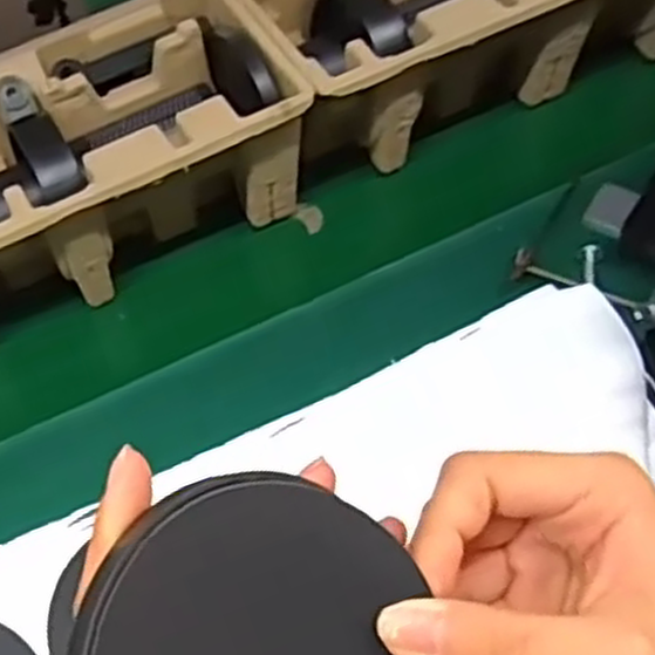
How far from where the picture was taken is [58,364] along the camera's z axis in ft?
2.035

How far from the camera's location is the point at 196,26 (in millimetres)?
591

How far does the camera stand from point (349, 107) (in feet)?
1.966

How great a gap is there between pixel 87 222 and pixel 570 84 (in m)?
0.377

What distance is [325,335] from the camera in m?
0.595

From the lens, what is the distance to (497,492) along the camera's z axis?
0.249m

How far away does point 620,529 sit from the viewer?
24.8 centimetres

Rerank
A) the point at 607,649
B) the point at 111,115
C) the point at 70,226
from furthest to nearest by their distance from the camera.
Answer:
1. the point at 111,115
2. the point at 70,226
3. the point at 607,649

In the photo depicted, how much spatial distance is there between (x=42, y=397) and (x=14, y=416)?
0.023 m

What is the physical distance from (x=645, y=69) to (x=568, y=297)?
36.6 cm

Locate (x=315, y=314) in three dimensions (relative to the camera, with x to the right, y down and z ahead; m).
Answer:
(-0.009, -0.008, 0.591)

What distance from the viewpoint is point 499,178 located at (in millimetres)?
709

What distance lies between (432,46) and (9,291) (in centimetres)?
30.7

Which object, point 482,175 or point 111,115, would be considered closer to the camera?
point 111,115

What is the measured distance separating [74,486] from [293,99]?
27.1 centimetres

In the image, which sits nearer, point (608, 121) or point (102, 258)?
point (102, 258)

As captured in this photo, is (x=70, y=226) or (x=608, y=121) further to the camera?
(x=608, y=121)

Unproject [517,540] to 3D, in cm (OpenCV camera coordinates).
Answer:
(5.5, 6.3, 27.2)

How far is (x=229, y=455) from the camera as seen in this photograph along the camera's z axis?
431 millimetres

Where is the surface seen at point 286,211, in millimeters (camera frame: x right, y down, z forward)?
(-29, -78, 633)

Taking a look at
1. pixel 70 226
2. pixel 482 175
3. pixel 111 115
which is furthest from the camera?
pixel 482 175

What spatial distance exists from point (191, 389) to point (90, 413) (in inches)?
2.58

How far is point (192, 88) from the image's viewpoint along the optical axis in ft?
1.971
